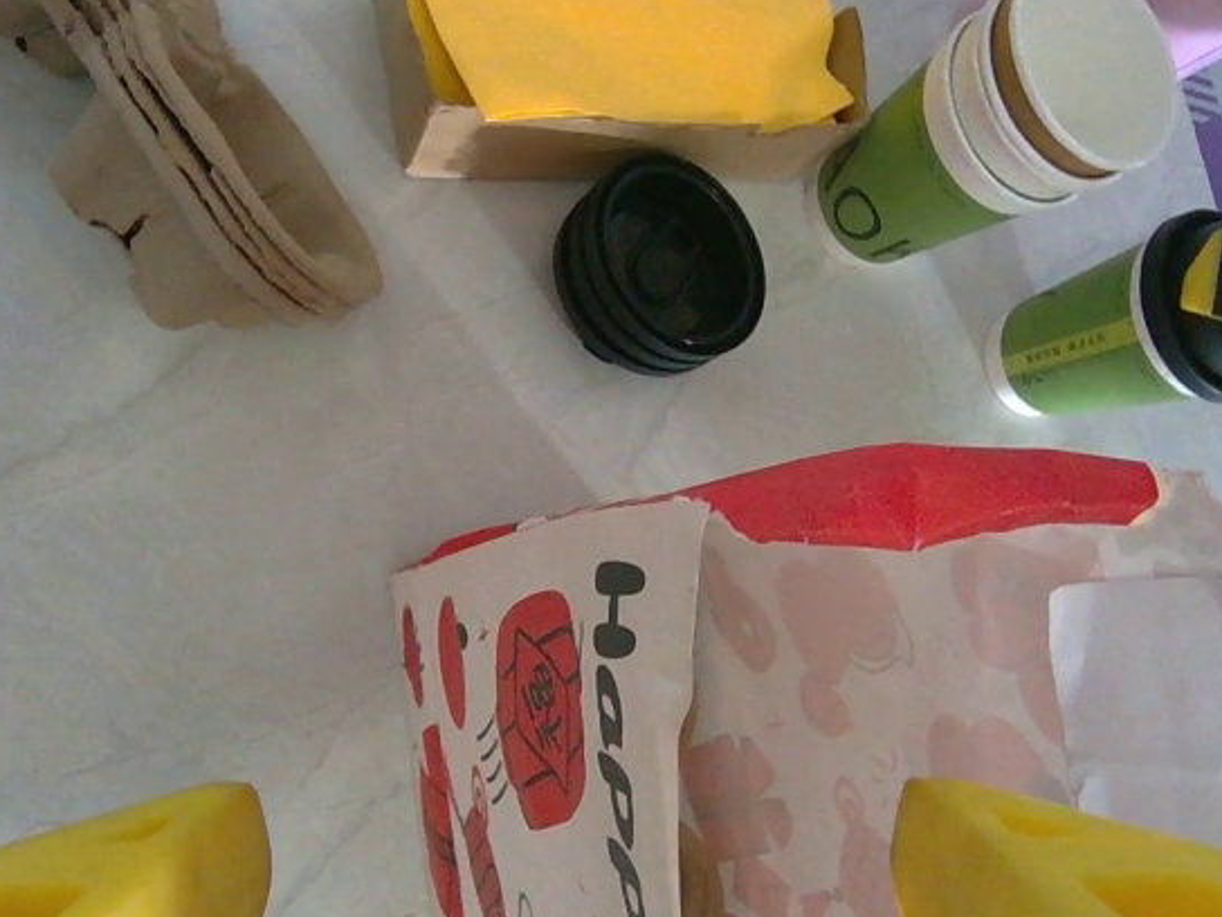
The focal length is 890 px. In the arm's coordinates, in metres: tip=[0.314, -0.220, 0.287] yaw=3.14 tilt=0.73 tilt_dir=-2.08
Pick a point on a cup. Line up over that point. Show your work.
Cup: pixel (1090, 333)
Spot straight below the gripper: (296, 701)
Offset right in the image ≈ 0.348 m
Offset up in the image ≈ 0.164 m
Image right, in the arm's axes = (cos(yaw), sin(yaw)) = (cos(3.14), sin(3.14)) = (-1.000, 0.002)
Image up, in the arm's axes = (-sin(yaw), cos(yaw)) = (-0.002, -1.000)
Move = offset right × image right + offset up × image up = 0.348 × (-1.000, 0.002) + 0.164 × (-0.002, -1.000) = (-0.348, -0.163) m
Goal = tip + move = (0.314, -0.220) + (-0.348, -0.163) = (-0.034, -0.383) m
Length of the move = √((-0.348)² + (-0.163)²) = 0.384 m
Lined up before the move (within 0.02 m)? 0.384 ≥ 0.02, so no
